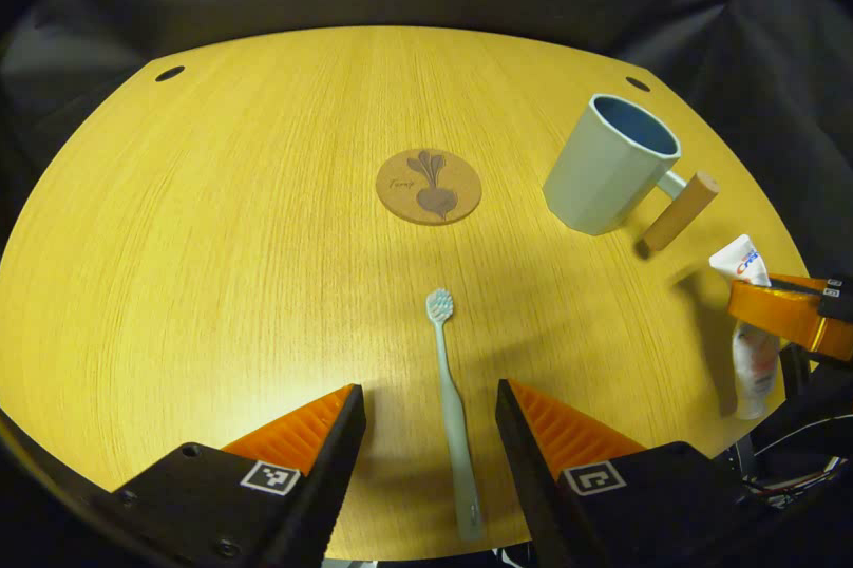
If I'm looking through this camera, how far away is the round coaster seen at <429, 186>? That's 24.7 centimetres.
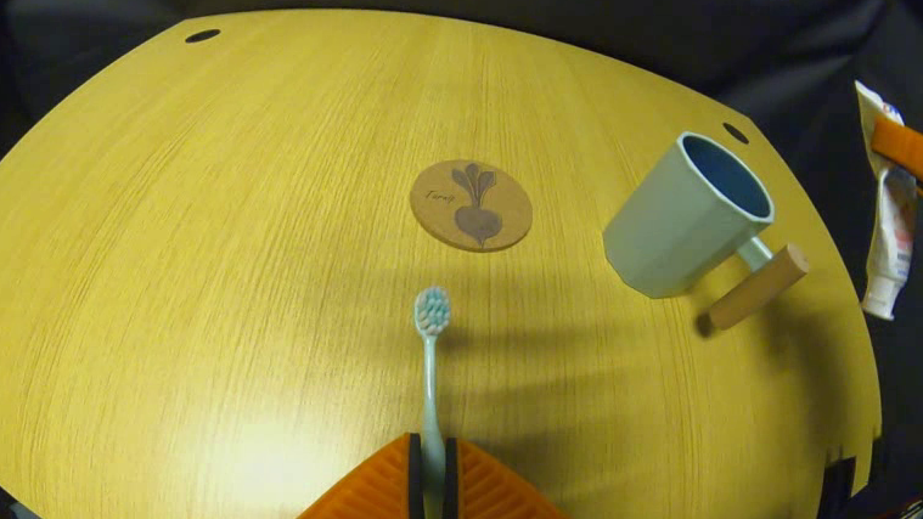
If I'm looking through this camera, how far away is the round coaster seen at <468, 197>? That's 24.6 centimetres.
